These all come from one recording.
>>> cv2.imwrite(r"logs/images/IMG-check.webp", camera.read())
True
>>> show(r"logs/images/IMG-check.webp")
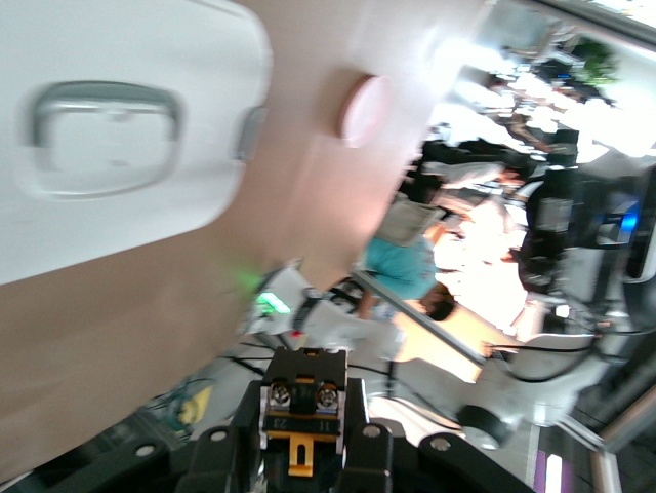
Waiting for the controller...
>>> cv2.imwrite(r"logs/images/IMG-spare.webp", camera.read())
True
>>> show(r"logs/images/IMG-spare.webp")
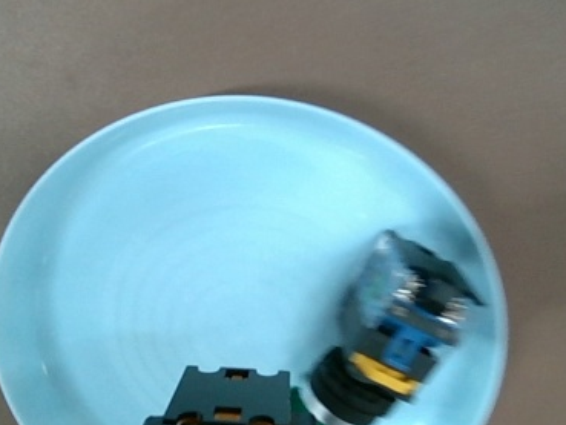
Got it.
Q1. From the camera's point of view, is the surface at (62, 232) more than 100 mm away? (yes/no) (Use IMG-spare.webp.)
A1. yes

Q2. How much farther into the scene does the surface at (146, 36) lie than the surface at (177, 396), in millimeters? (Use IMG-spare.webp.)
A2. around 58 mm

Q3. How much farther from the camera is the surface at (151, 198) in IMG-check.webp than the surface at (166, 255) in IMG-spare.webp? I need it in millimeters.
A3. 165 mm

